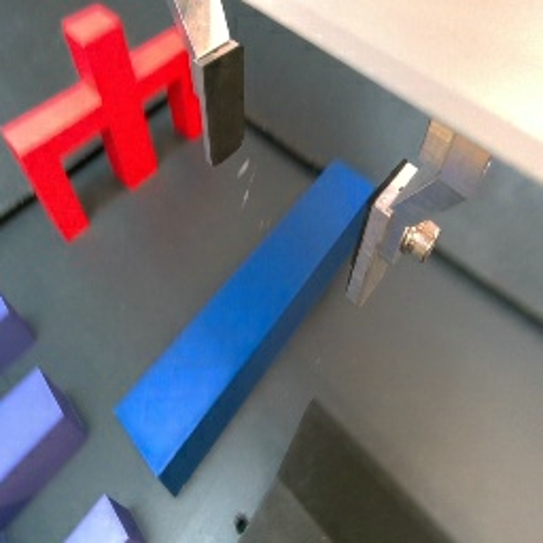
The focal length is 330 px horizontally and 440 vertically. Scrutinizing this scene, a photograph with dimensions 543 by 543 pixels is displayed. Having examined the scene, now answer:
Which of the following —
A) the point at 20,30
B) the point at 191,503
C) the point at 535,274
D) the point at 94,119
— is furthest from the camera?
the point at 20,30

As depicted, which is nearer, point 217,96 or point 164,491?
point 217,96

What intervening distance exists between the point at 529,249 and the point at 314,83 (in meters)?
0.194

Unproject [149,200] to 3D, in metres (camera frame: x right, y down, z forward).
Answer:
(-0.102, -0.049, 0.293)

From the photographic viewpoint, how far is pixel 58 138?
0.765 ft

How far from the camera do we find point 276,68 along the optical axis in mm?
319

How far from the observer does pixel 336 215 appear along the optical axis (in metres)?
0.231

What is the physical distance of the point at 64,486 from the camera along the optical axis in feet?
0.614

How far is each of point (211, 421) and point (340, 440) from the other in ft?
0.222

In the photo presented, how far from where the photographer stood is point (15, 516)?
0.591ft

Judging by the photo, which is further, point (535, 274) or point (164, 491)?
point (535, 274)

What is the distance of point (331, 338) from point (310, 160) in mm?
132

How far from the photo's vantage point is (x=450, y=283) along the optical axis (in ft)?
0.812

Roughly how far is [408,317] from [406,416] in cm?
5.6

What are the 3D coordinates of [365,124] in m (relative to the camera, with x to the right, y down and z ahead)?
(0.085, -0.095, 0.279)

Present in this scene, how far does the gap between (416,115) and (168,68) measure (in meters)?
0.204

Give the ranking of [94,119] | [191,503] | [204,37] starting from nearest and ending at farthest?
1. [204,37]
2. [191,503]
3. [94,119]

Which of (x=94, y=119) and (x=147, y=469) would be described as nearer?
(x=147, y=469)

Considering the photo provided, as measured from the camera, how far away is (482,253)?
239 millimetres

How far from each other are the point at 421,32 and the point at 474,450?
19.6 centimetres

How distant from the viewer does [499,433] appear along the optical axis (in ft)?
0.647

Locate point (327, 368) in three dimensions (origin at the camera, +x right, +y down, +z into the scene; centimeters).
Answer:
(4.1, 4.6, 21.9)

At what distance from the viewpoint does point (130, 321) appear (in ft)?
0.777
